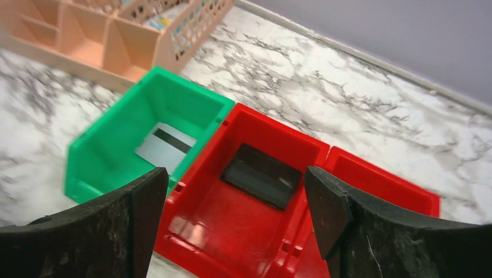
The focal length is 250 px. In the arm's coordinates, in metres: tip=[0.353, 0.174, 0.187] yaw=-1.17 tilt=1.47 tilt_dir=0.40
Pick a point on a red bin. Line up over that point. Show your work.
Red bin: pixel (203, 223)
Going straight down, the gripper lands at: (230, 239)
Error right in the picture ≈ -0.033 m
Error up in the picture ≈ 0.018 m
Picture right, in the arm's axes = (cos(yaw), sin(yaw)) = (cos(-1.17), sin(-1.17)) = (0.390, -0.921)
Picture up, in the arm's axes = (-sin(yaw), cos(yaw)) = (0.921, 0.390)
Move = error right × picture right + error up × picture up = -0.033 × (0.390, -0.921) + 0.018 × (0.921, 0.390) = (0.004, 0.037) m
Goal = tip + move = (0.353, 0.174) + (0.004, 0.037) = (0.357, 0.211) m
Length of the move = √(0.004² + 0.037²) = 0.037 m
Lined up before the move (within 0.02 m)? 0.037 ≥ 0.02, so no
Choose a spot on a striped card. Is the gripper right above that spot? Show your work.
Striped card: pixel (165, 146)
Going straight down, the gripper lands at: (230, 239)
Error right in the picture ≈ -0.092 m
Error up in the picture ≈ 0.118 m
Picture right, in the arm's axes = (cos(yaw), sin(yaw)) = (cos(-1.17), sin(-1.17)) = (0.390, -0.921)
Picture up, in the arm's axes = (-sin(yaw), cos(yaw)) = (0.921, 0.390)
Move = error right × picture right + error up × picture up = -0.092 × (0.390, -0.921) + 0.118 × (0.921, 0.390) = (0.073, 0.131) m
Goal = tip + move = (0.353, 0.174) + (0.073, 0.131) = (0.426, 0.305) m
Length of the move = √(0.073² + 0.131²) = 0.150 m
Lined up (within 0.02 m)? 0.150 ≥ 0.02, so no
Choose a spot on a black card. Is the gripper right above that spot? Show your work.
Black card: pixel (261, 175)
Going straight down, the gripper lands at: (230, 239)
Error right in the picture ≈ 0.038 m
Error up in the picture ≈ 0.076 m
Picture right, in the arm's axes = (cos(yaw), sin(yaw)) = (cos(-1.17), sin(-1.17)) = (0.390, -0.921)
Picture up, in the arm's axes = (-sin(yaw), cos(yaw)) = (0.921, 0.390)
Move = error right × picture right + error up × picture up = 0.038 × (0.390, -0.921) + 0.076 × (0.921, 0.390) = (0.085, -0.005) m
Goal = tip + move = (0.353, 0.174) + (0.085, -0.005) = (0.438, 0.169) m
Length of the move = √(0.085² + (-0.005)²) = 0.085 m
Lined up (within 0.02 m)? 0.085 ≥ 0.02, so no
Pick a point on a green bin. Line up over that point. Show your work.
Green bin: pixel (104, 145)
Going straight down, the gripper lands at: (230, 239)
Error right in the picture ≈ -0.148 m
Error up in the picture ≈ 0.090 m
Picture right, in the arm's axes = (cos(yaw), sin(yaw)) = (cos(-1.17), sin(-1.17)) = (0.390, -0.921)
Picture up, in the arm's axes = (-sin(yaw), cos(yaw)) = (0.921, 0.390)
Move = error right × picture right + error up × picture up = -0.148 × (0.390, -0.921) + 0.090 × (0.921, 0.390) = (0.025, 0.171) m
Goal = tip + move = (0.353, 0.174) + (0.025, 0.171) = (0.378, 0.345) m
Length of the move = √(0.025² + 0.171²) = 0.173 m
Lined up before the move (within 0.02 m)? 0.173 ≥ 0.02, so no
